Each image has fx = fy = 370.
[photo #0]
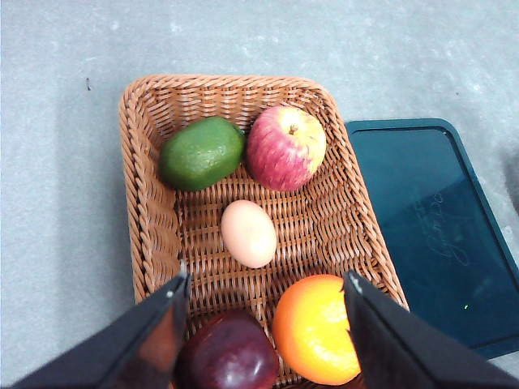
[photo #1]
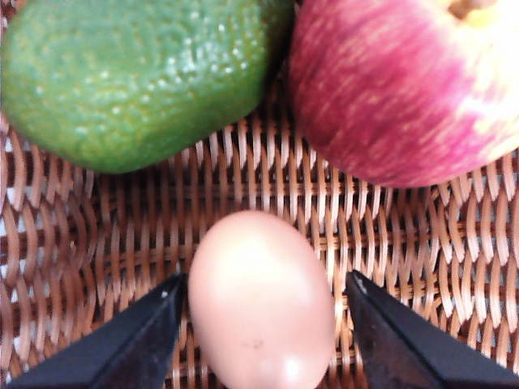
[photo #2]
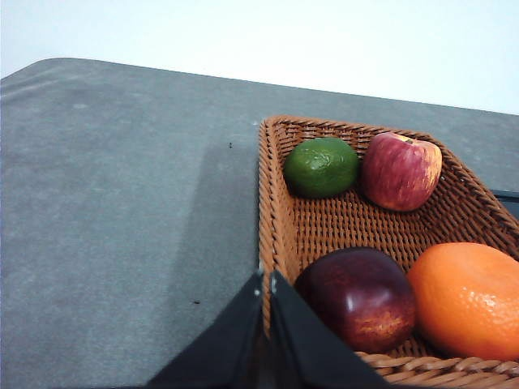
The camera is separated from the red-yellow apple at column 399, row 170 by 12.9 in.
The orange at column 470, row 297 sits 8.0 in from the camera.
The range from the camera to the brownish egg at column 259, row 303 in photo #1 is 4.0 in.
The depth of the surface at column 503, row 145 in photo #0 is 19.4 in.
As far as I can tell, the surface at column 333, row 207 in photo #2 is 14.1 in from the camera.
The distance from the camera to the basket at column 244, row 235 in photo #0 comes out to 11.8 in.
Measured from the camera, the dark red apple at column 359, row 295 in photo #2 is 7.6 in away.
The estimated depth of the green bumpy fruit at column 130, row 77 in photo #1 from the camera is 3.3 in.
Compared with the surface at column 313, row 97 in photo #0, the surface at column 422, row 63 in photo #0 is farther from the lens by 6.3 in.
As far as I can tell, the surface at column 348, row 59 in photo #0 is 19.3 in from the camera.
